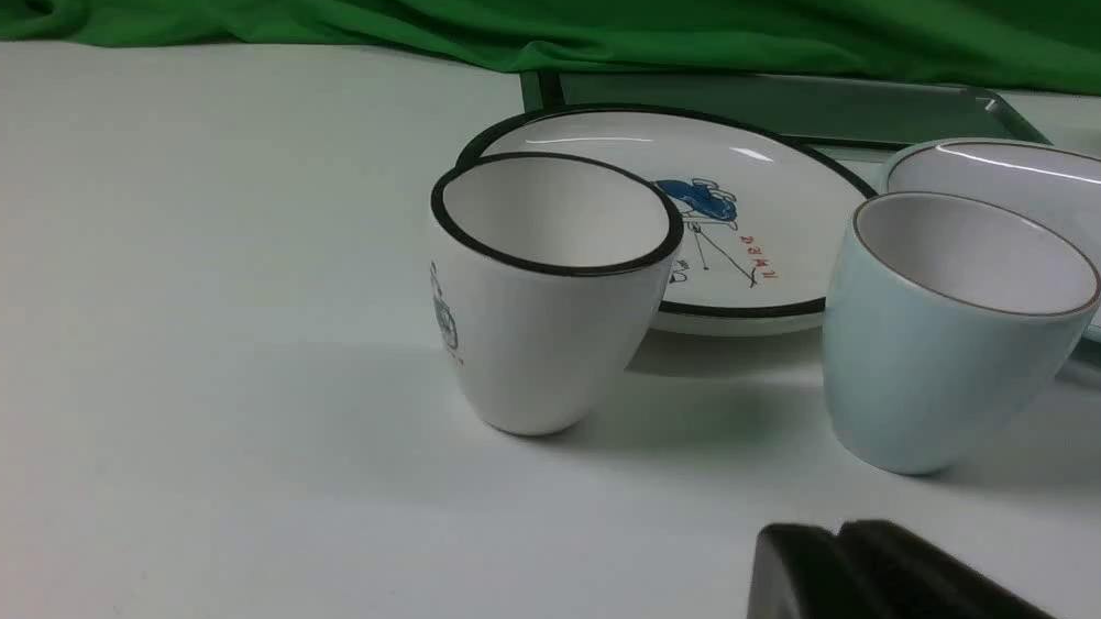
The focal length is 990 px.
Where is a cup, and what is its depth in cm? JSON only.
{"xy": [942, 345], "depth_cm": 28.5}
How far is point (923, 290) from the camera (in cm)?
28.2
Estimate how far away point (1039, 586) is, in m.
0.296
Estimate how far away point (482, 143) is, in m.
0.465
